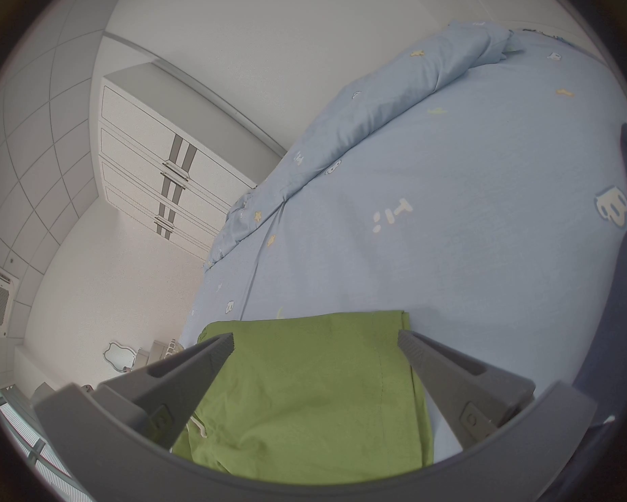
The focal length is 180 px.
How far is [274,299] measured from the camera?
10.77 inches

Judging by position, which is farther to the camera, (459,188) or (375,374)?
(459,188)

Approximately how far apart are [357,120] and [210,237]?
173.8 centimetres

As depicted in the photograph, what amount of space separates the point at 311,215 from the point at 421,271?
0.776 feet

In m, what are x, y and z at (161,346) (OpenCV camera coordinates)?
(-2.317, 1.467, 1.943)

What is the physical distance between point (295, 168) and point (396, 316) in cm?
43.3

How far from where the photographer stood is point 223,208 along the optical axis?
4.239ft

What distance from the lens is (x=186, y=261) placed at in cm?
212.0

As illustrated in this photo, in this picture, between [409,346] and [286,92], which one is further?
[286,92]

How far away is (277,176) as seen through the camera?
0.502 m

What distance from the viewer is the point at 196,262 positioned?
2128 mm

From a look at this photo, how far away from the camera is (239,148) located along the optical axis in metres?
1.073

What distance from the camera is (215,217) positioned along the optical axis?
1.386 meters

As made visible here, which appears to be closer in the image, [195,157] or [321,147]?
[321,147]

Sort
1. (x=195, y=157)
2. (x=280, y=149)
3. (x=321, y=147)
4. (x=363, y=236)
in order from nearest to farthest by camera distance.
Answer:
1. (x=363, y=236)
2. (x=321, y=147)
3. (x=195, y=157)
4. (x=280, y=149)

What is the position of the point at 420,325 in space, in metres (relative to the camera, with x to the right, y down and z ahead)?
(0.078, 0.054, 0.111)

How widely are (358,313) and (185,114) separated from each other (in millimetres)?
1458

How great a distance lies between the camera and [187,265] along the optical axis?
86.88 inches

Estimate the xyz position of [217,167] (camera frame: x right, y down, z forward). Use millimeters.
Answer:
(-627, -545, 992)

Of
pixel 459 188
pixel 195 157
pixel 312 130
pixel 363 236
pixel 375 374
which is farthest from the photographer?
pixel 195 157

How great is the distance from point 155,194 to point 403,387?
1.942m

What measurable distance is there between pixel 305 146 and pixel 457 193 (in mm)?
401

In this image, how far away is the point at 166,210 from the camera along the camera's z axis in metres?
1.348
